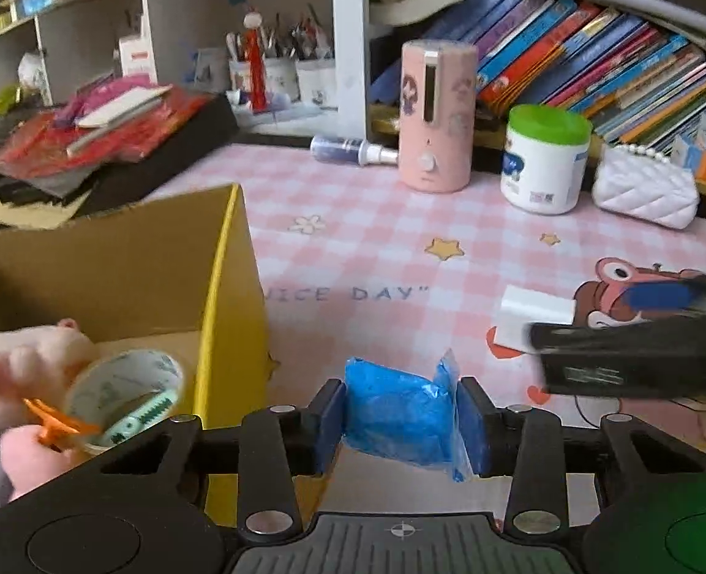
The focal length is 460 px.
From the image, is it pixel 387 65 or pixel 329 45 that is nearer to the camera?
pixel 387 65

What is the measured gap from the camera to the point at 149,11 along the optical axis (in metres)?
0.65

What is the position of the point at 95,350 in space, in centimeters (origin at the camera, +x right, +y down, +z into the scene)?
(-18.5, 4.5, 28.8)

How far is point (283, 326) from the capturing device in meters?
0.35

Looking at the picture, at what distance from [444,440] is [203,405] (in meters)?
0.08

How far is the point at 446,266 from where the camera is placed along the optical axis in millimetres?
396

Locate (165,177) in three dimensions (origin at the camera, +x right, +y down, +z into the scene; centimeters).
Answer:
(-25.6, -14.5, 57.0)

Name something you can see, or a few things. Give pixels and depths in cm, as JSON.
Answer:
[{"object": "blue packet", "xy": [398, 419], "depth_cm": 12.9}, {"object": "mat", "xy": [379, 248], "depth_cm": 42.2}, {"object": "yellow box", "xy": [220, 321], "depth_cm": 19.1}, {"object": "tape roll", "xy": [125, 389], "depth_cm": 28.3}, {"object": "orange clip", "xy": [52, 422], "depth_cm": 20.1}, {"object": "pink plush", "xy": [24, 352], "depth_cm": 23.9}]

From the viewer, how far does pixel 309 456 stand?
9.8 centimetres

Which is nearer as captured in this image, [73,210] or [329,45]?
[73,210]

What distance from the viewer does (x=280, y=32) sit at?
31.54 inches

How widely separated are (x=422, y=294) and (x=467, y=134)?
21.2cm

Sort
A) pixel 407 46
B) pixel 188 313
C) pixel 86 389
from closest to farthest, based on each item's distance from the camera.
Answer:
pixel 86 389
pixel 188 313
pixel 407 46

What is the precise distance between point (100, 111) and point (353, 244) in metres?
0.53

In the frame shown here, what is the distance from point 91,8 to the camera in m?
0.84

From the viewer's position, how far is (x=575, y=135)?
15.79 inches

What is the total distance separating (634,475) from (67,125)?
2.704ft

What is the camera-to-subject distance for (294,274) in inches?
15.72
